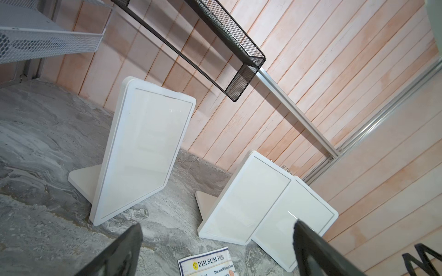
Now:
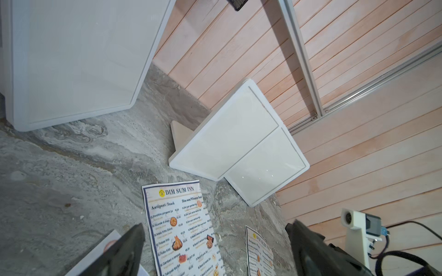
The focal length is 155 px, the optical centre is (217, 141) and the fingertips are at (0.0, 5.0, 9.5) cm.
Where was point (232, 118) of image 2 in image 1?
[246, 182]
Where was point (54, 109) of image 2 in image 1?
[116, 203]
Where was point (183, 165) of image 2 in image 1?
[211, 233]
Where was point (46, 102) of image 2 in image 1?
[114, 201]
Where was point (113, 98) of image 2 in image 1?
[152, 185]
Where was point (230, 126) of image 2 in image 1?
[246, 189]
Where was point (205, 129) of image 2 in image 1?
[225, 196]
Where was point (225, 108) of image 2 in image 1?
[240, 176]
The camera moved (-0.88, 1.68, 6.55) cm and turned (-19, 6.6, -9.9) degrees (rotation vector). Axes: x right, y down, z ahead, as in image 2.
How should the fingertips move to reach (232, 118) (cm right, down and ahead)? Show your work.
In image 1: (246, 182)
Lens distortion: small, but non-square pixels can throw off triangulation
Estimated depth ≈ 29.2 cm
Right of the camera ≈ 2.8 cm
Down from the camera ≈ -4.1 cm
Offset = (right, down, depth) − fingertips = (2.8, -4.1, 29.2) − (0.0, 5.0, 9.5) = (2.8, -9.1, 19.7) cm
If I closed now, would that point be between the fingertips? no
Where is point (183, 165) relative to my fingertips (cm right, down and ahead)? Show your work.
In image 1: (211, 233)
Lens distortion: small
Without the rotation = (211, 233) rotated by (19, -6.6, 9.9) degrees = (185, 171)
Disparity in y = 171 − 165 = 6 px, too small to triangulate
Estimated depth ≈ 32.6 cm
Right of the camera ≈ -7.1 cm
Down from the camera ≈ 4.8 cm
Offset = (right, down, depth) − fingertips = (-7.1, 4.8, 32.6) − (0.0, 5.0, 9.5) = (-7.1, -0.2, 23.1) cm
If I closed now, would that point be between the fingertips? no
